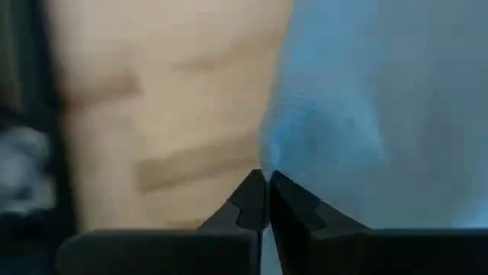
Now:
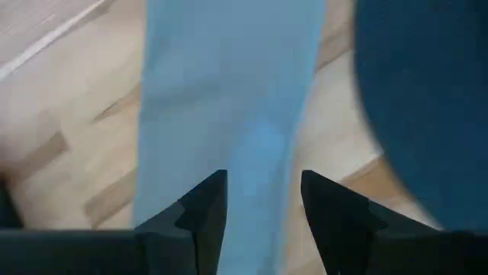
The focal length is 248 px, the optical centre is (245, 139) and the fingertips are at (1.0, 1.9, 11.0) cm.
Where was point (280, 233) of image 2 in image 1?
out of view
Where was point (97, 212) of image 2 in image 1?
[151, 179]
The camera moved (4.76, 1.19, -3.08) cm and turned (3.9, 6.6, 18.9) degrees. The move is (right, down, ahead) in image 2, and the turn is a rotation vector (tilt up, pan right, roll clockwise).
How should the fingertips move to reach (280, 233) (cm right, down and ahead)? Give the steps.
In image 1: out of view, so can't triangulate
Estimated depth ≈ 16.0 cm
Right of the camera = (x - centre x) × depth / focal length = (280 - 245) × 16.0 / 248 = 2.3 cm
Down from the camera = (y - centre y) × depth / focal length = (233 - 139) × 16.0 / 248 = 6.1 cm
From the fingertips = (right, down, depth) - fingertips = (2.3, 6.1, 16.0) - (1.0, 1.9, 11.0) = (1.3, 4.2, 5.0) cm
Between the fingers? no
